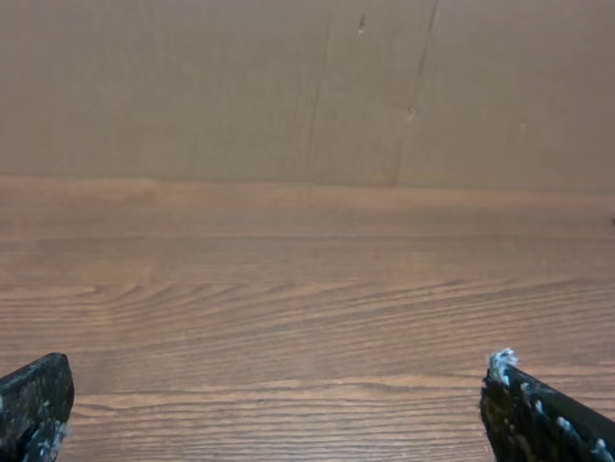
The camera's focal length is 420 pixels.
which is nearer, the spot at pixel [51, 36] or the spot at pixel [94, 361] spot at pixel [94, 361]
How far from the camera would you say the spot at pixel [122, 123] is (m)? 0.545
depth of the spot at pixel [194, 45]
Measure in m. 0.520
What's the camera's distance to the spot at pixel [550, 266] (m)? 0.508
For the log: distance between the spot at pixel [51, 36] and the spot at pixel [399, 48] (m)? 0.443
